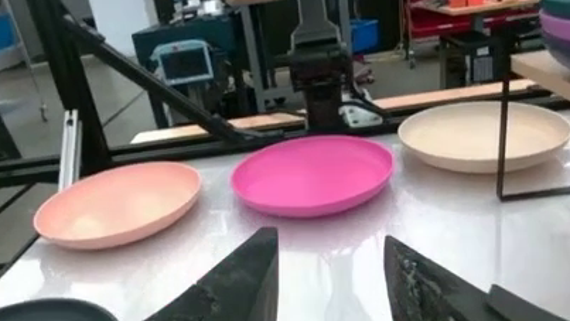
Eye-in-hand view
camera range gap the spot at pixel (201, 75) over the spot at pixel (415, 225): 214cm
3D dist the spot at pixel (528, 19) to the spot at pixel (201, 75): 195cm
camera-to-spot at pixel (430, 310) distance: 8cm
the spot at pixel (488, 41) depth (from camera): 268cm
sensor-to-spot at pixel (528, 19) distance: 272cm
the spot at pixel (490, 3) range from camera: 272cm
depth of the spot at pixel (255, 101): 305cm
